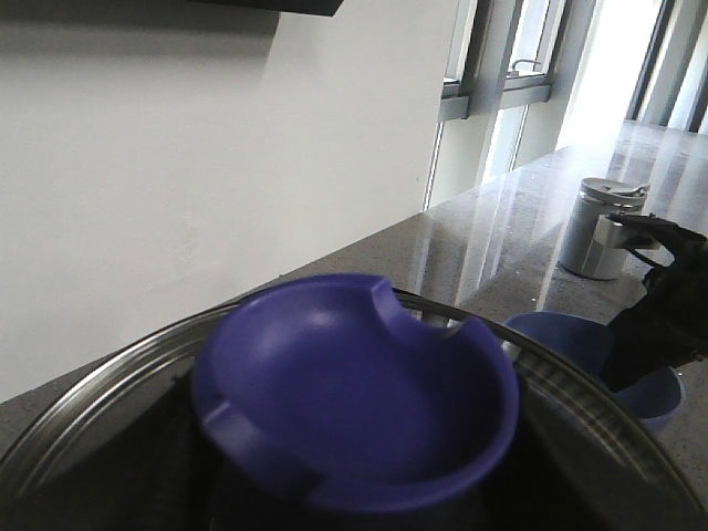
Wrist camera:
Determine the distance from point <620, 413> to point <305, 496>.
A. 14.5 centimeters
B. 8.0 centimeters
A

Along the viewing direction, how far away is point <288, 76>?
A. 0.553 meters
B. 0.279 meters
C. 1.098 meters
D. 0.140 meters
A

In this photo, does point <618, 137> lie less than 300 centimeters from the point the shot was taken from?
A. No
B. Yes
B

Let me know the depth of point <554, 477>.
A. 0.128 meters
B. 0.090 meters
B

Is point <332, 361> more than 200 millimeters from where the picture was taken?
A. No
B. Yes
A

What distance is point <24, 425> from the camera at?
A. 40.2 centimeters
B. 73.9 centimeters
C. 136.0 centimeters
A

